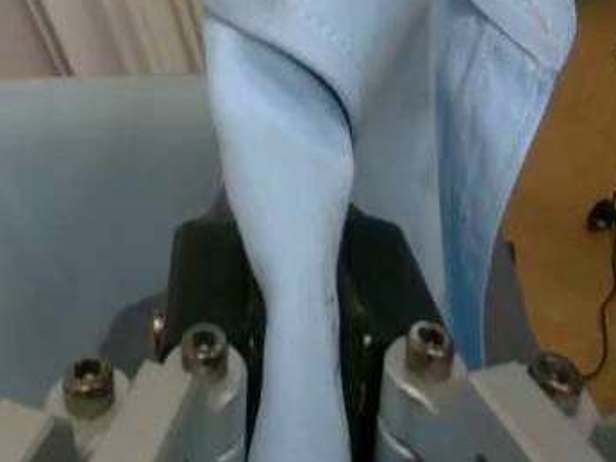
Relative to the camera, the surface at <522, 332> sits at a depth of 0.7m.
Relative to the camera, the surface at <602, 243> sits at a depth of 1.3m.
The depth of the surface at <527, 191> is 1.4m.
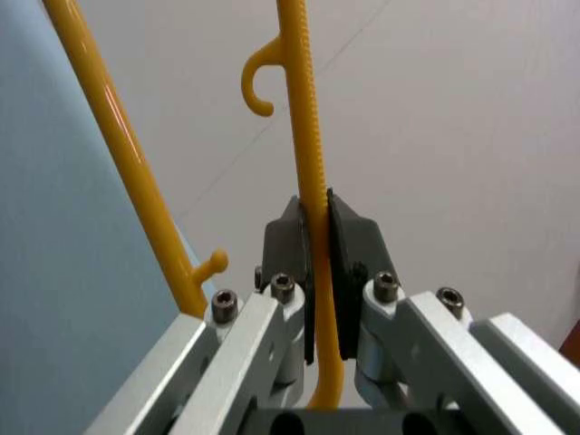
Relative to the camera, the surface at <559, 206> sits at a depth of 0.7m.
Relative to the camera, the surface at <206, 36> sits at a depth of 0.7m.
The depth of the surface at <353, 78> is 0.7m.
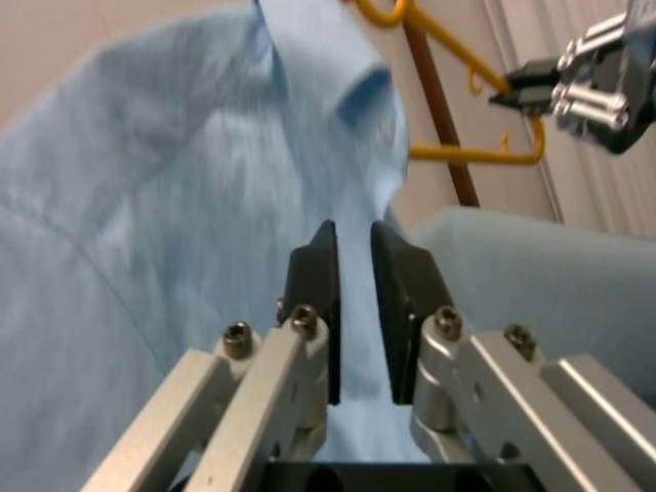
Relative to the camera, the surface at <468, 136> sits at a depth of 1.0m.
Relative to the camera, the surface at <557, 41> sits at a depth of 1.0m.
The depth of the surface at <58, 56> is 0.6m.
